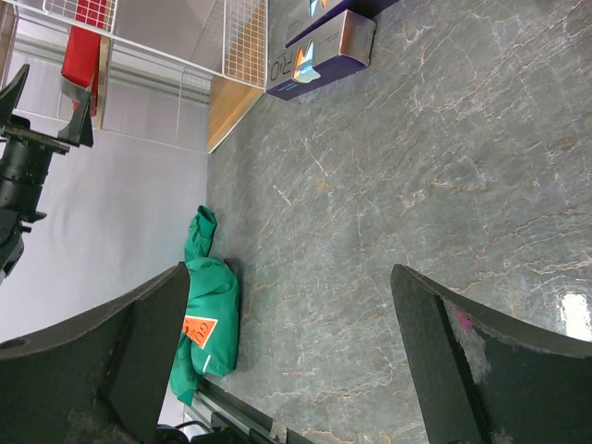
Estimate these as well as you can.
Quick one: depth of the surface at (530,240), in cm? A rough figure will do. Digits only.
23

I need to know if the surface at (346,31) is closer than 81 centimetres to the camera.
yes

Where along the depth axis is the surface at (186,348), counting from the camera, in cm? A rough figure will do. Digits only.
70

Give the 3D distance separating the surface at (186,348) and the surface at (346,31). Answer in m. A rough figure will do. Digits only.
0.61

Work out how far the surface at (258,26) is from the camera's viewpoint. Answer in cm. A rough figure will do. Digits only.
66

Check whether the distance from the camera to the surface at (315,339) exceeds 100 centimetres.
no

